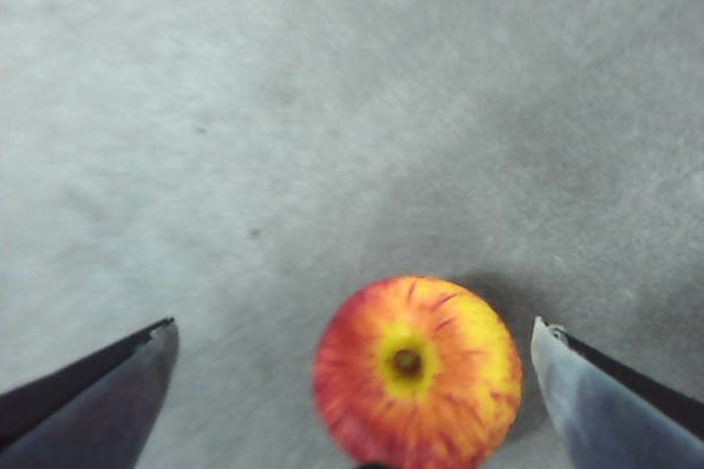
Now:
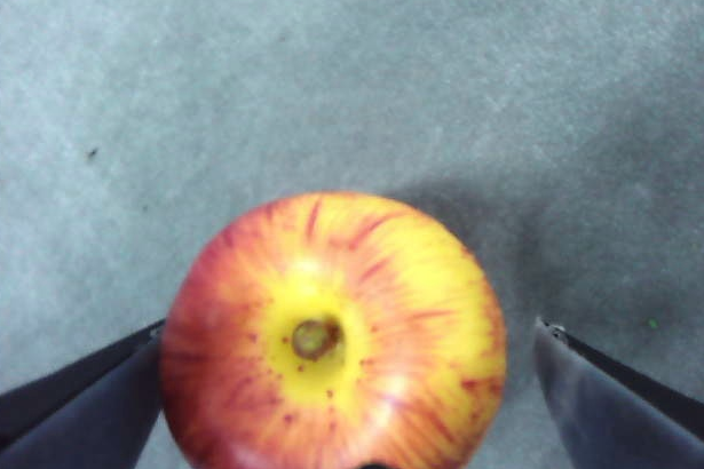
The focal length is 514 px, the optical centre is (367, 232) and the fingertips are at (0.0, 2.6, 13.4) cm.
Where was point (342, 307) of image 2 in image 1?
[424, 343]
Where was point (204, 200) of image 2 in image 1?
[326, 270]
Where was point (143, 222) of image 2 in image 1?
[284, 281]
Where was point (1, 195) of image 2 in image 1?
[190, 254]
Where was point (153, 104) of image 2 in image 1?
[300, 204]
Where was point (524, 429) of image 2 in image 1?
[537, 455]
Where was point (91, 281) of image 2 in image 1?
[244, 318]
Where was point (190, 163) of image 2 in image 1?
[320, 245]
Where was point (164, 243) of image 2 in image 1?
[296, 297]
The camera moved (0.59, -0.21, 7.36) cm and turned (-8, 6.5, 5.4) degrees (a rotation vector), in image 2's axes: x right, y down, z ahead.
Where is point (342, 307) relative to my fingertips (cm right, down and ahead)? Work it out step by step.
In image 1: (424, 343)
Lens distortion: small
With the camera's turn undone = (424, 343) rotated by (8, -6.5, -5.4) degrees = (371, 266)
Shift in y = 266 - 307 = -41 px
Pixels from centre = 266 - 232 = 34 px
Depth = (focal length × move down - pixels from centre × move ahead) / shift = (514 × (-0.21) - 34 × 7.36) / (-41) = (-107.94 - 250.24) / (-41) = -358.18 / (-41) = 8.7 cm
Right of the camera = (x - centre x) × depth / focal length = (342 - 367) × 8.7 / 514 = -0.4 cm
Down from the camera = (y - centre y) × depth / focal length = (307 - 232) × 8.7 / 514 = 1.3 cm
From the fingertips = (right, down, depth) - fingertips = (-0.4, 1.3, 8.7) - (0.0, 2.6, 13.4) = (-0.4, -1.3, -4.7) cm
Would closing now pinch that exact spot? no
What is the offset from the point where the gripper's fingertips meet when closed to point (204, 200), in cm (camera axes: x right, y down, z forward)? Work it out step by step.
In image 1: (326, 270)
Lens distortion: small
With the camera's turn undone = (326, 270) rotated by (8, -6.5, -5.4) degrees = (267, 205)
Shift in x = 267 - 204 = 63 px
Pixels from centre = 267 - 367 = -100 px
Depth = (focal length × move right - pixels from centre × move ahead) / shift = (514 × 0.59 - (-100) × 7.36) / 63 = (303.26 - (-736)) / 63 = 1039.26 / 63 = 16.5 cm
Right of the camera = (x - centre x) × depth / focal length = (204 - 367) × 16.5 / 514 = -5.2 cm
Down from the camera = (y - centre y) × depth / focal length = (200 - 232) × 16.5 / 514 = -1.0 cm
From the fingertips = (right, down, depth) - fingertips = (-5.2, -1.0, 16.5) - (0.0, 2.6, 13.4) = (-5.2, -3.6, 3.1) cm
Would closing now pinch that exact spot? no
